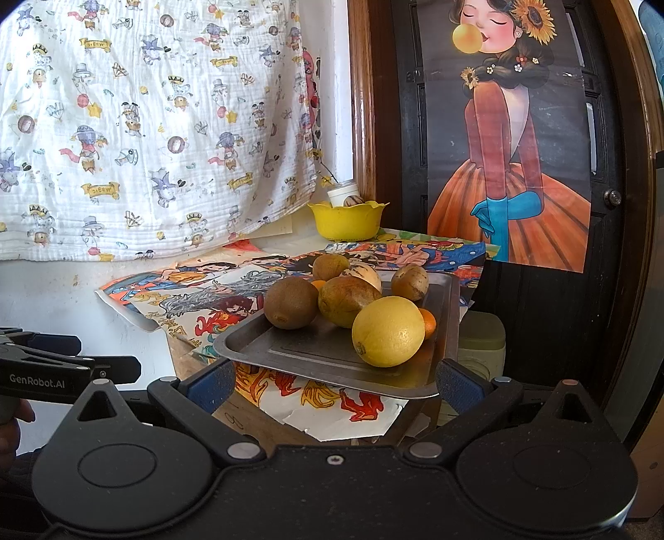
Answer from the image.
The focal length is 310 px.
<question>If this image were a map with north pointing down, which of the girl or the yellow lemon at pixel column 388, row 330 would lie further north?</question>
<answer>The yellow lemon</answer>
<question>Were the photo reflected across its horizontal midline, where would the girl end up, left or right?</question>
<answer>Right</answer>
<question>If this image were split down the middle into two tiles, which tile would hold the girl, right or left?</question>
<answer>Right</answer>
